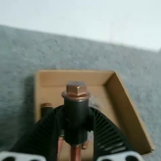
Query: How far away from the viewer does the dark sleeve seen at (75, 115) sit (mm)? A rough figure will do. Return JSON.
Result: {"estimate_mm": 113}
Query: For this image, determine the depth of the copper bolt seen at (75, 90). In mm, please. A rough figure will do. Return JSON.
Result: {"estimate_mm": 114}
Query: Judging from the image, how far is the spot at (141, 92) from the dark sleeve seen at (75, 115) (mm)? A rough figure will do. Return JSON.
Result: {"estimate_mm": 279}
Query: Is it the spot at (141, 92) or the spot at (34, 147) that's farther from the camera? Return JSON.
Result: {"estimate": "spot at (141, 92)"}
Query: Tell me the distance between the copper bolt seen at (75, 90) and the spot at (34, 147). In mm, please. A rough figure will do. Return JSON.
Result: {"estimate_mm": 48}
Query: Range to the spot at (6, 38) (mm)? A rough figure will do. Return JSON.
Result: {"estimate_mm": 371}
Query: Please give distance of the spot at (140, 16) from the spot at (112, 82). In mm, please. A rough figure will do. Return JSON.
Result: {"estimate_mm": 229}
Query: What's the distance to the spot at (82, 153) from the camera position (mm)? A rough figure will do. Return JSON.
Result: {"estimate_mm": 220}
